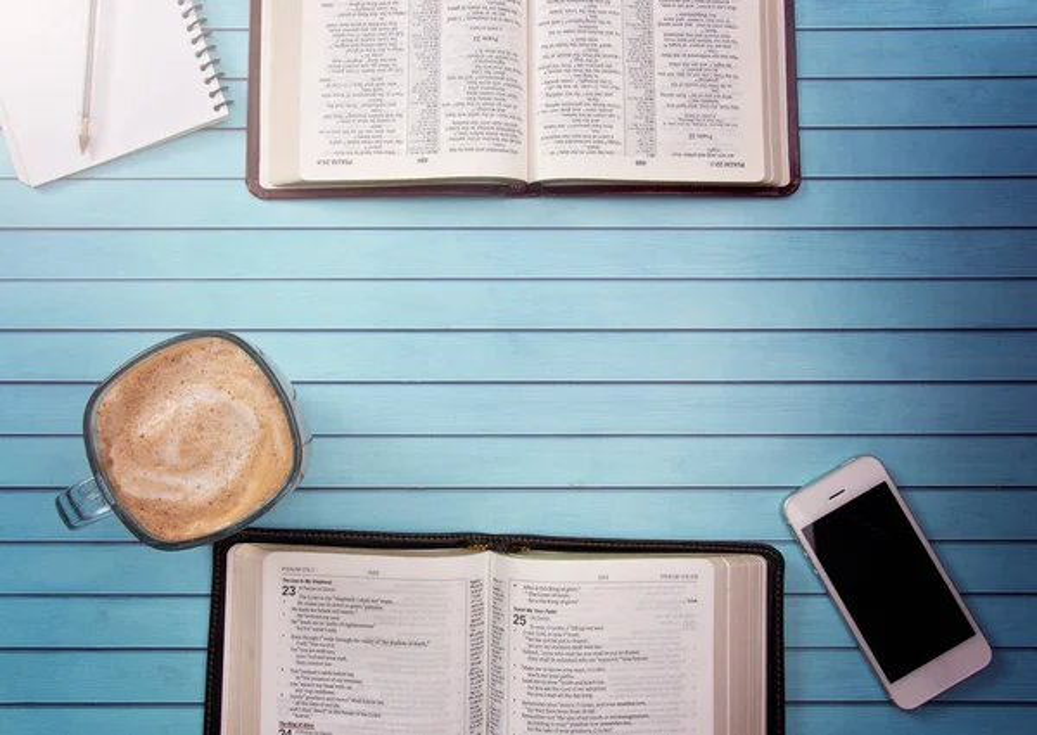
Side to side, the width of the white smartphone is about 5 cm.
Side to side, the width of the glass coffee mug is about 9 cm.
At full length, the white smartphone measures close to 12 cm.
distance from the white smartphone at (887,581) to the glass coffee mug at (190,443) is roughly 35 cm
